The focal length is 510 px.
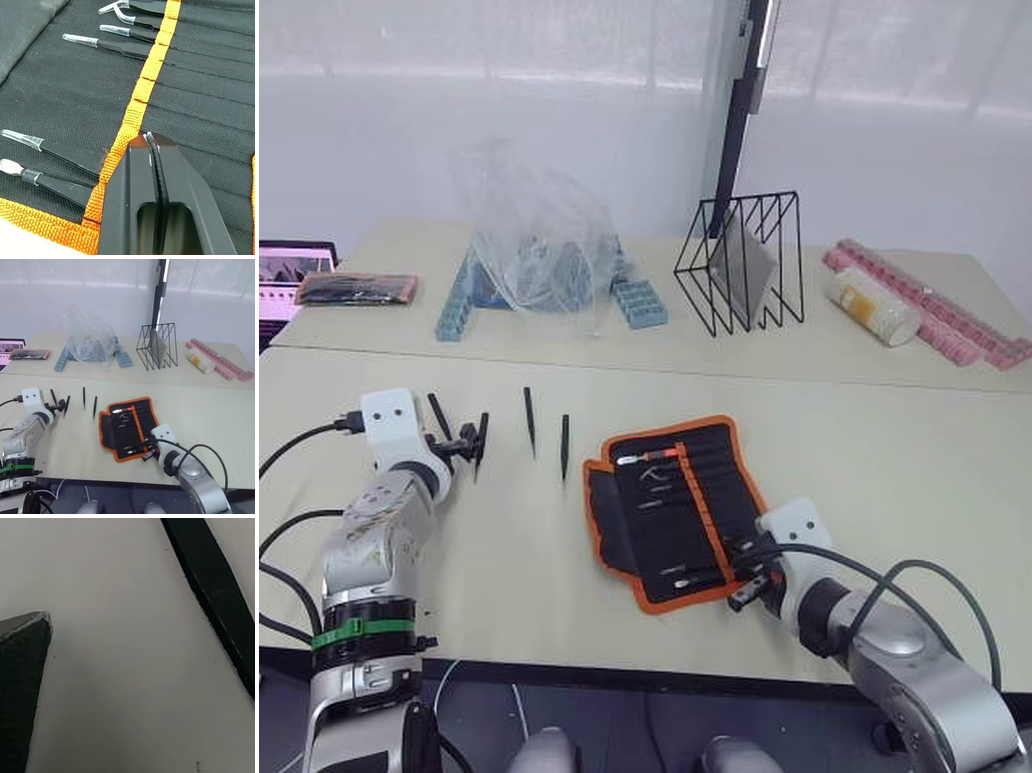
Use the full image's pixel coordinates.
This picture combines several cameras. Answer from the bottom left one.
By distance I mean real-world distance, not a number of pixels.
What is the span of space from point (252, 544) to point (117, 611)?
0.035 meters

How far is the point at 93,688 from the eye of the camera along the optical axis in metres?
0.098

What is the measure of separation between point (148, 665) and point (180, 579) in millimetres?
21

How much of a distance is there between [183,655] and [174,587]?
16mm

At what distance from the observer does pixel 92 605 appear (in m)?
0.106

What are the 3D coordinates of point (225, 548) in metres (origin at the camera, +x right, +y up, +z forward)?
(0.022, 0.022, 0.113)

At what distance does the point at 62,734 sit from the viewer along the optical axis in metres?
0.094

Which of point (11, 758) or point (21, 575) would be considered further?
point (21, 575)

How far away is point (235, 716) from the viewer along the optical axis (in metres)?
0.097

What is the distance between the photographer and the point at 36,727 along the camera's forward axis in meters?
0.095

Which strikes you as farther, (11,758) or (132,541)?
(132,541)

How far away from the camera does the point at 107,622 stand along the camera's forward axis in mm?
104

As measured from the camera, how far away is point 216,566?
0.109 meters

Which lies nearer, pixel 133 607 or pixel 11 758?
pixel 11 758

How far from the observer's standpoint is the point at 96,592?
107mm

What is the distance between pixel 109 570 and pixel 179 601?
0.017 meters

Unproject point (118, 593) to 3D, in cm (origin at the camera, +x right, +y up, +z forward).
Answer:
(-0.2, 1.1, 10.7)

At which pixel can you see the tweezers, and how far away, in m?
(213,585), 0.106 m
